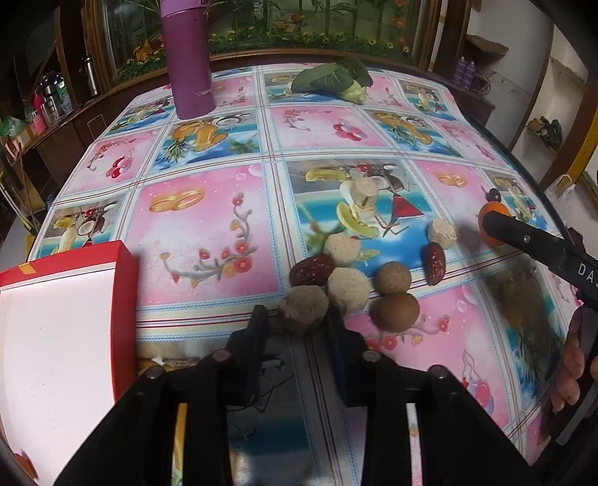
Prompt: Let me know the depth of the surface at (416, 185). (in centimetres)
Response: 20.0 cm, roughly.

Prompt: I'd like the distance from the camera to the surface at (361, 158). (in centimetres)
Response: The depth is 21.7 cm.

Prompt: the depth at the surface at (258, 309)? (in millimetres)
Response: 115 mm.

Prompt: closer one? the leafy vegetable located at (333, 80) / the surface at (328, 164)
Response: The surface at (328, 164) is closer.

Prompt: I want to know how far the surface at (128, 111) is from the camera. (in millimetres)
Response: About 307 mm.

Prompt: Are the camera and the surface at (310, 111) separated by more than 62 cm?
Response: No.

